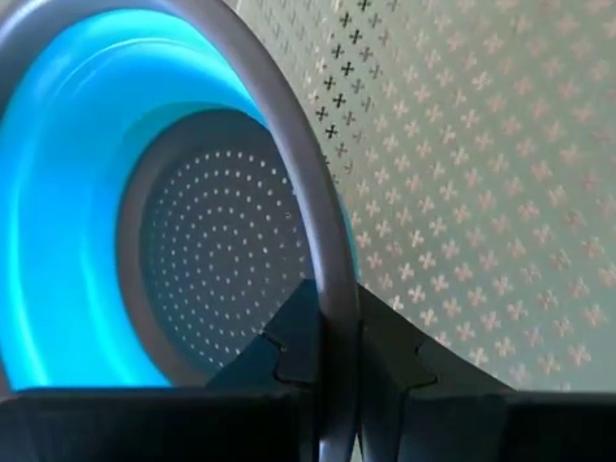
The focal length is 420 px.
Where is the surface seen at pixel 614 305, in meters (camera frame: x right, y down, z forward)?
(0.108, 0.026, 0.151)

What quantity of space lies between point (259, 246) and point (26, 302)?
0.395ft

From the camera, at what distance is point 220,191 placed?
16.1 centimetres

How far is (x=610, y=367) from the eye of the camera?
0.15 m

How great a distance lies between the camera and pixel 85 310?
19.2 centimetres

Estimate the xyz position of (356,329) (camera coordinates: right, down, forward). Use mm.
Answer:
(9, 19, 83)

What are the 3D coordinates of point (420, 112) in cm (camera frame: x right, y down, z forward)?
(4.9, -5.2, 18.6)

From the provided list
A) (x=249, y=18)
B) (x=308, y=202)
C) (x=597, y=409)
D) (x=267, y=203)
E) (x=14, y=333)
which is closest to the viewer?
(x=597, y=409)

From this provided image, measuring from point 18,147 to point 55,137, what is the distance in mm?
17

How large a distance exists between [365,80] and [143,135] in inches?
4.11

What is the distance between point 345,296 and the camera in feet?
0.27

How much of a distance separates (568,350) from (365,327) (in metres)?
0.12

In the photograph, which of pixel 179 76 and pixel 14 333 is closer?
pixel 179 76

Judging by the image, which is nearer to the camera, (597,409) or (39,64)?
(597,409)

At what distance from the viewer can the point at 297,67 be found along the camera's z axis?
219 mm

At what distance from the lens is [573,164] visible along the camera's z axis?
6.23 inches

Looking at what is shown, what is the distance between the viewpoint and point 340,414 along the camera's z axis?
82 mm

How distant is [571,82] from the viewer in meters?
0.16

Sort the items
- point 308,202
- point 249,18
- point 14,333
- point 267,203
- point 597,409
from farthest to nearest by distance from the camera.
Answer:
point 249,18 > point 14,333 > point 267,203 > point 308,202 > point 597,409

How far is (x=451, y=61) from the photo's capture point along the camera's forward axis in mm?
181

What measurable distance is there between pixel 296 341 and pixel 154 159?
137 millimetres

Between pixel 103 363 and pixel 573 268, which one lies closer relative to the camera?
pixel 573 268

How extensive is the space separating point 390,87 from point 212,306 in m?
0.12
